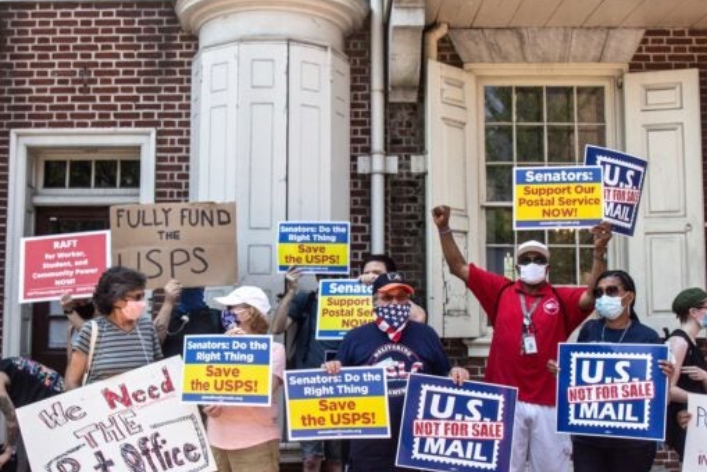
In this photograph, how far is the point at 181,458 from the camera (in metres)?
4.55

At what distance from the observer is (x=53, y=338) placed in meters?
7.51

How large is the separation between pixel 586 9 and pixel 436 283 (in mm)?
2530

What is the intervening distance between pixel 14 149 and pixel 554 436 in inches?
204

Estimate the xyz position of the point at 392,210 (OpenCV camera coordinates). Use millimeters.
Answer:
(337, -221, 7275)

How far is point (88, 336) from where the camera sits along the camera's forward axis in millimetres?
4660

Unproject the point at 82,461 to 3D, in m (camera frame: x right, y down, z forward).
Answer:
(-1.48, 1.23, 4.55)

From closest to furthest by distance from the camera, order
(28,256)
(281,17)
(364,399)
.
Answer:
(364,399)
(28,256)
(281,17)

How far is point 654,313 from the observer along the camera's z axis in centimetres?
707

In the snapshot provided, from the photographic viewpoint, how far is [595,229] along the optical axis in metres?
5.13

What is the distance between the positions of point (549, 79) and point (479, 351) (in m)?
2.52

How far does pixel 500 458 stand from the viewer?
443cm

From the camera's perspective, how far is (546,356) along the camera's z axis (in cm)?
519

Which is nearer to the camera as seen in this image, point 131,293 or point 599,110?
point 131,293

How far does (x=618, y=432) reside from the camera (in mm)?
4256

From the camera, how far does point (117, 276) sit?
4674mm

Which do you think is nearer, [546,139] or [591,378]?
[591,378]

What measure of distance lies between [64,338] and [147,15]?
2960mm

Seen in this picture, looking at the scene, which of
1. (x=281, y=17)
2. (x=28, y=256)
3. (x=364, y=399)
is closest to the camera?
(x=364, y=399)

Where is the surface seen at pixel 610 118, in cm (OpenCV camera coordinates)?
(229, -104, 752)

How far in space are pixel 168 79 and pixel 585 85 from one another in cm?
371

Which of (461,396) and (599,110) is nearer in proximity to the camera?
(461,396)

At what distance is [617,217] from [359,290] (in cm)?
177
